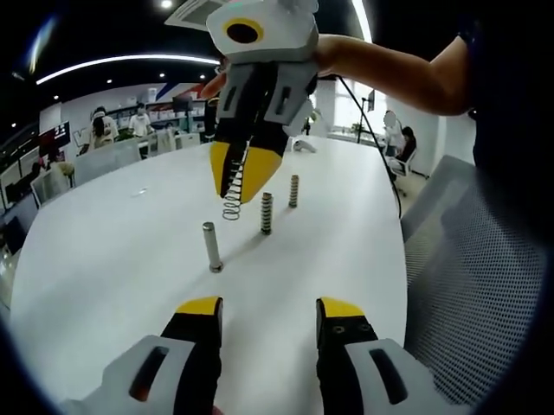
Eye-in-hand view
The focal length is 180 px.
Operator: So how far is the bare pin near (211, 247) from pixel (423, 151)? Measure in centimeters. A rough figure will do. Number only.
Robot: 544
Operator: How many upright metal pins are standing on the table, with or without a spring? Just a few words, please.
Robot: Three upright pins
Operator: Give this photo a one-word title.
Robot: Springs
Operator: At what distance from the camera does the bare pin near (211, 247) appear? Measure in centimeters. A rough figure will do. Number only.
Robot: 17
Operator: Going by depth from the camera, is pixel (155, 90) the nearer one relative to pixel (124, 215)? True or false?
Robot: false
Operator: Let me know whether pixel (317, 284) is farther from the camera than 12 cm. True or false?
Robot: true
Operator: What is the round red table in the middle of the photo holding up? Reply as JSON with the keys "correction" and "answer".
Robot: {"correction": "The table is white, not red.", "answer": "Small upright metal pins, some with springs around them"}
